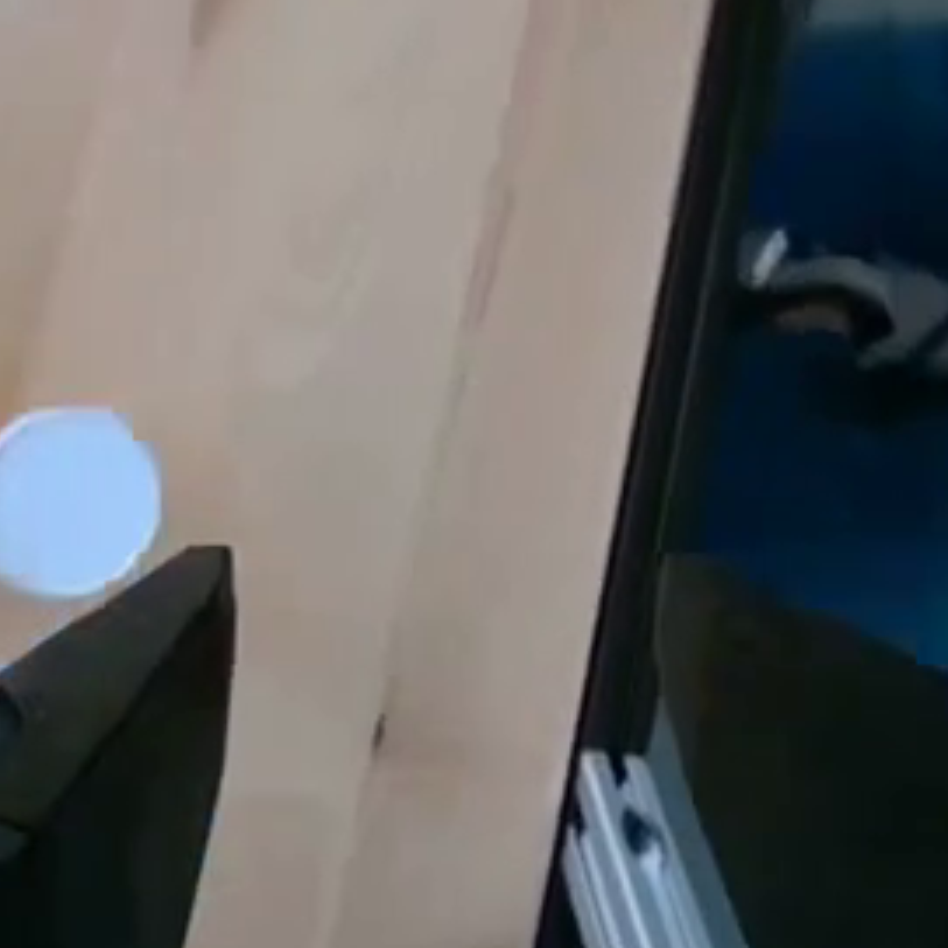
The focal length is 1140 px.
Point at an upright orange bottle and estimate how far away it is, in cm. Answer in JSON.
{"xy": [68, 508], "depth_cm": 16.0}
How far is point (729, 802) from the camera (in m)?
0.091
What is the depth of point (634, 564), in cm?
28.2
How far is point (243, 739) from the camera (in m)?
0.242
